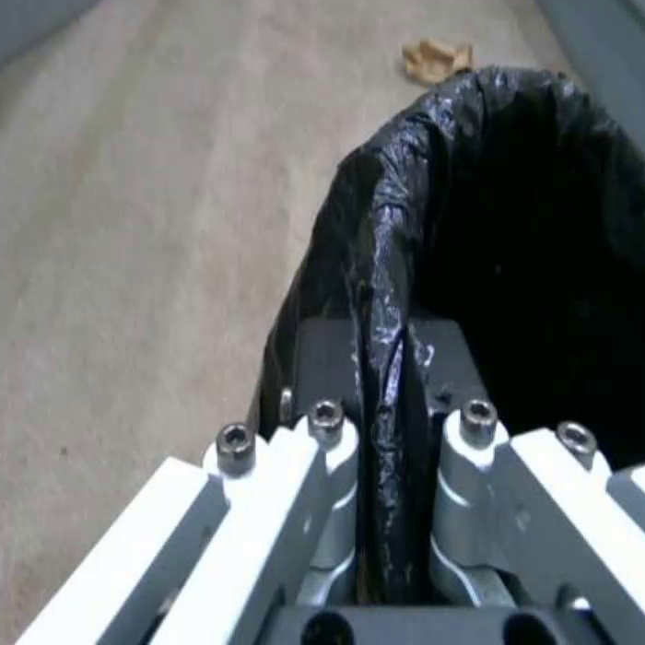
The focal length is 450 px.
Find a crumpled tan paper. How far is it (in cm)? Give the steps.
Position in the image: (439, 57)
Opposite edges: (402, 66), (472, 54)
Apparent size = √((472 − 402)² + (66 − 54)²) = 71 px
Physical size ≈ 15.6 cm
Distance from the camera = focal length × physical size / apparent size = 450 × 15.6 / 71 = 98.9 cm
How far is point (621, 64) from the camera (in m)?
1.08
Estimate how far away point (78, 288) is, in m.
0.55
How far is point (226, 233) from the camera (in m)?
0.65
